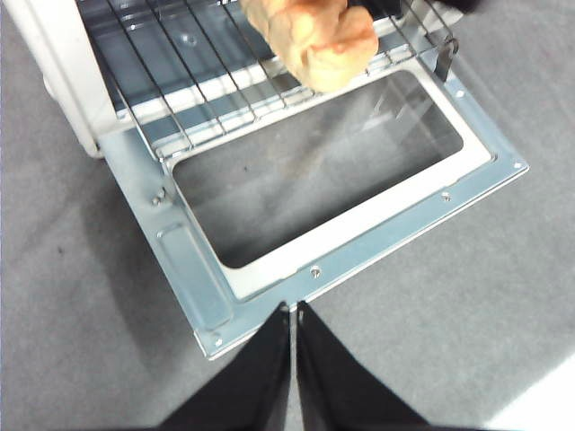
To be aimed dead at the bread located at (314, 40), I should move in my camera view up.
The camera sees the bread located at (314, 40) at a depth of 25.5 cm.
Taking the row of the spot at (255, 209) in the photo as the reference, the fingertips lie below it.
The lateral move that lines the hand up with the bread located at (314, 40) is 1.3 cm right.
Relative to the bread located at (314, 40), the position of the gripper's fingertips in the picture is lower.
